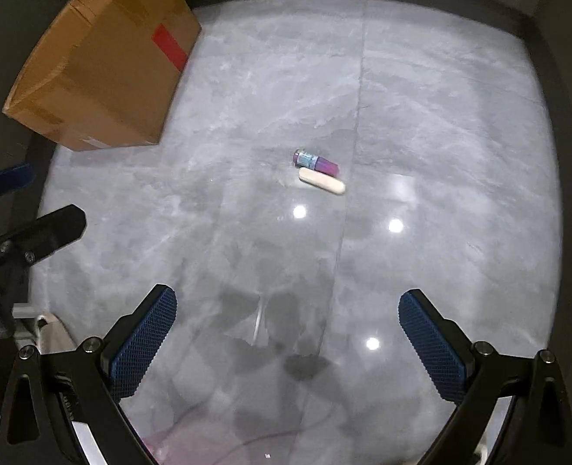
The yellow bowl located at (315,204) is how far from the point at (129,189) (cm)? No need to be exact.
not in view
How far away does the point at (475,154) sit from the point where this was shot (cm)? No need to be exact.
31
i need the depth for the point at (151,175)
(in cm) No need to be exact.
31
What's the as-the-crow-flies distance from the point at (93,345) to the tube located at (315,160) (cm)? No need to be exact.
31
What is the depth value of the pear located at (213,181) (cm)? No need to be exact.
no pear visible
